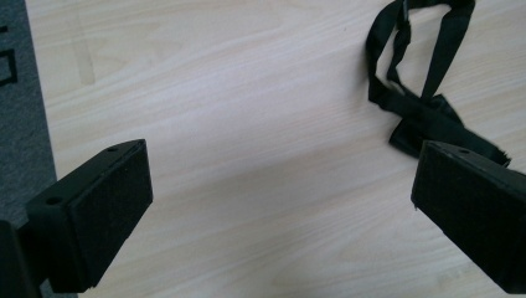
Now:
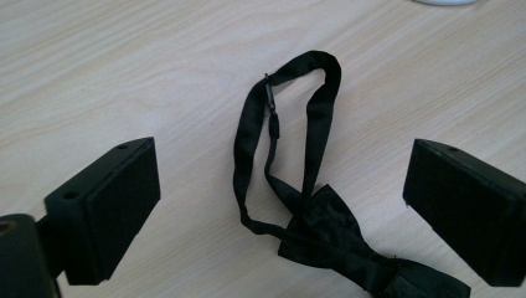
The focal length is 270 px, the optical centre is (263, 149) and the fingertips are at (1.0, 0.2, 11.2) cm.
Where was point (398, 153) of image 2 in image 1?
[505, 86]
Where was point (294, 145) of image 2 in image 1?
[414, 61]
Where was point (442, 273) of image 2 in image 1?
out of view
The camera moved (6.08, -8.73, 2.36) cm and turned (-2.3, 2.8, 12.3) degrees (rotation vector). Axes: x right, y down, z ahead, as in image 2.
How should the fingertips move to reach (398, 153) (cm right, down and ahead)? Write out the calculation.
Same point in image 1: (505, 86)
Lens distortion: small
Without the rotation = (505, 86) rotated by (2.3, -2.8, -12.3) degrees = (466, 30)
Shift in y = 30 - 153 = -123 px
Pixels from centre = 30 - 149 = -119 px
Depth = (focal length · move down - pixels from centre · move ahead) / shift = (270 · (-8.73) - (-119) · 2.36) / (-123) = (-2357.1 - (-280.84)) / (-123) = -2076.26 / (-123) = 16.9 cm
Right of the camera = (x - centre x) · depth / focal length = (398 - 263) · 16.9 / 270 = 8.4 cm
Down from the camera = (y - centre y) · depth / focal length = (153 - 149) · 16.9 / 270 = 0.3 cm
Offset = (right, down, depth) - fingertips = (8.4, 0.3, 16.9) - (1.0, 0.2, 11.2) = (7.4, 0.1, 5.7) cm
If I closed now, would that point be between the fingertips? no
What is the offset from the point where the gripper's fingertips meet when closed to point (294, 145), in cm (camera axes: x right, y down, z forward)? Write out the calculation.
Same point in image 1: (414, 61)
Lens distortion: small
Without the rotation = (414, 61) rotated by (2.3, -2.8, -12.3) degrees = (377, 22)
Shift in y = 22 - 145 = -123 px
Pixels from centre = 22 - 149 = -127 px
Depth = (focal length · move down - pixels from centre · move ahead) / shift = (270 · (-8.73) - (-127) · 2.36) / (-123) = (-2357.1 - (-299.72)) / (-123) = -2057.38 / (-123) = 16.7 cm
Right of the camera = (x - centre x) · depth / focal length = (294 - 263) · 16.7 / 270 = 1.9 cm
Down from the camera = (y - centre y) · depth / focal length = (145 - 149) · 16.7 / 270 = -0.2 cm
Offset = (right, down, depth) - fingertips = (1.9, -0.2, 16.7) - (1.0, 0.2, 11.2) = (0.9, -0.4, 5.5) cm
If I closed now, would that point be between the fingertips? no
